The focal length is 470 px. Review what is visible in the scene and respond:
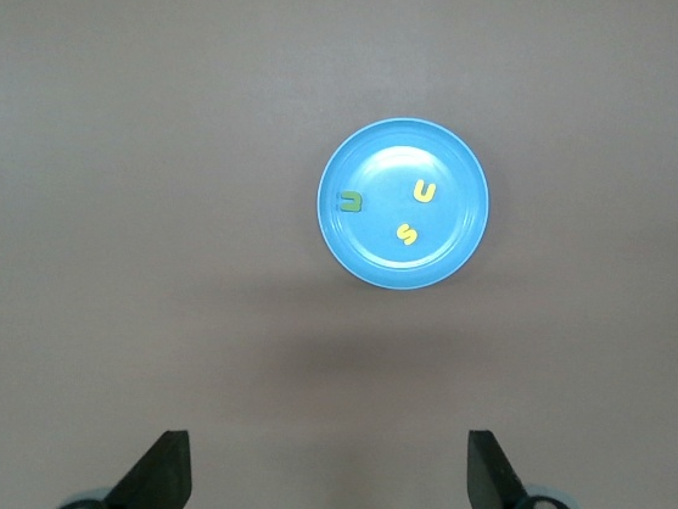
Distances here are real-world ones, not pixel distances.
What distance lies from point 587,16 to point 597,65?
0.176 feet

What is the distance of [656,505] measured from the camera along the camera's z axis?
61.0 centimetres

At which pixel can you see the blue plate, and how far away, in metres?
(381, 263), 0.568 metres

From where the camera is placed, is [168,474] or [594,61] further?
[594,61]

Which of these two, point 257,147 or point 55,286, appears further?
point 55,286

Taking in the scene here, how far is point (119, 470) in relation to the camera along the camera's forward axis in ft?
2.161

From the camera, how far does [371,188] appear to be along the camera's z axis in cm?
56.0

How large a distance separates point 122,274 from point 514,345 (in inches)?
19.88

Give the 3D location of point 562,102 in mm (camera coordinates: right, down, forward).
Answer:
(259, -175, 533)

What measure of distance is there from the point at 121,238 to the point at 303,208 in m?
0.233

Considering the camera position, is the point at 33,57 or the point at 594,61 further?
the point at 33,57

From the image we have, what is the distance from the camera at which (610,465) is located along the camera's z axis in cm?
60.5

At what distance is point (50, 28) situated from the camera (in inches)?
22.10

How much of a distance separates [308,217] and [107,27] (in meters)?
0.317

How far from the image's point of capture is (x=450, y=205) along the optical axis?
554 mm

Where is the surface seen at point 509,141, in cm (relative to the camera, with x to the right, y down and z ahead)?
(20.0, -13.2, 54.5)

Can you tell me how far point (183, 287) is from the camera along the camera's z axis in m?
0.605

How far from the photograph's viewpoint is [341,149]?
53.9 centimetres
